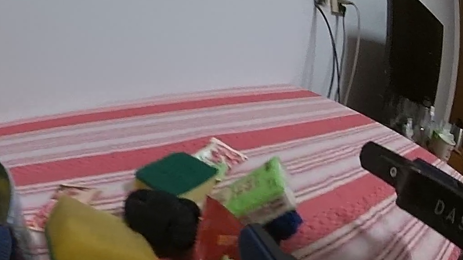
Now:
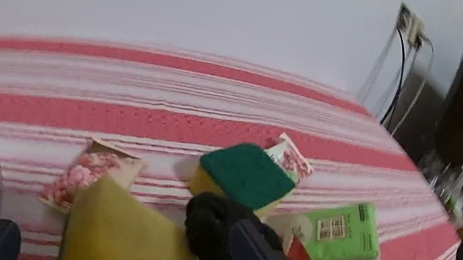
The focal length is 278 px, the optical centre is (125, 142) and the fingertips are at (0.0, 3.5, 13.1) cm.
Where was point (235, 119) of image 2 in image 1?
[172, 141]
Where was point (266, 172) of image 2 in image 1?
[190, 168]
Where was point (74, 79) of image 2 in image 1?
[42, 148]
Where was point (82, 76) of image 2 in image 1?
[48, 144]
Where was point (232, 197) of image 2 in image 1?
[160, 191]
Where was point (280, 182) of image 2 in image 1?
[204, 171]
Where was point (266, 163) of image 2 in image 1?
[191, 162]
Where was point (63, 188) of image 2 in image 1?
[43, 216]
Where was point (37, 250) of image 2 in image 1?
[37, 259]
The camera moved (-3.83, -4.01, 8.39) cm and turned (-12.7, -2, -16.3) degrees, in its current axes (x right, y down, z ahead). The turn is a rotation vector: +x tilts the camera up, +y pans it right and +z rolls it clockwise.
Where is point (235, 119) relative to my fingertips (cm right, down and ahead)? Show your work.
In image 1: (172, 141)
Lens distortion: too large to triangulate
Depth: about 32.2 cm
Right of the camera: about 13.5 cm
Down from the camera: about -2.9 cm
From the fingertips = (right, down, depth) - fingertips = (13.5, -2.9, 32.2) - (0.0, 3.5, 13.1) = (13.5, -6.4, 19.1) cm
If I closed now, would that point be between the fingertips? no
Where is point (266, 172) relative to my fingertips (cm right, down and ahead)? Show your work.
In image 1: (190, 168)
Lens distortion: too large to triangulate
Depth: about 20.0 cm
Right of the camera: about 11.2 cm
Down from the camera: about 2.3 cm
From the fingertips = (right, down, depth) - fingertips = (11.2, 2.3, 20.0) - (0.0, 3.5, 13.1) = (11.2, -1.2, 6.9) cm
If I closed now, would that point be between the fingertips? no
